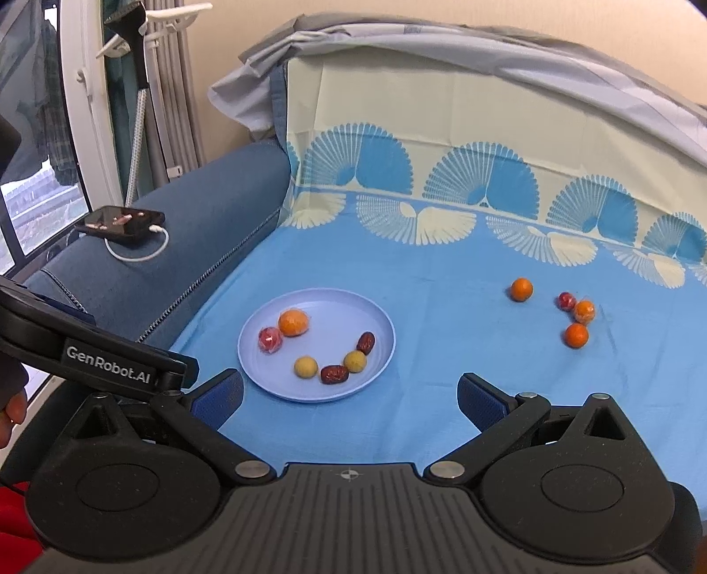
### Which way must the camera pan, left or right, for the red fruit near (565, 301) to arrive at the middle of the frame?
Right

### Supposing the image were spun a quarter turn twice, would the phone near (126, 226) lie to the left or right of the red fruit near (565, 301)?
Right

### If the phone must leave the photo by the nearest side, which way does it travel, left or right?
Left

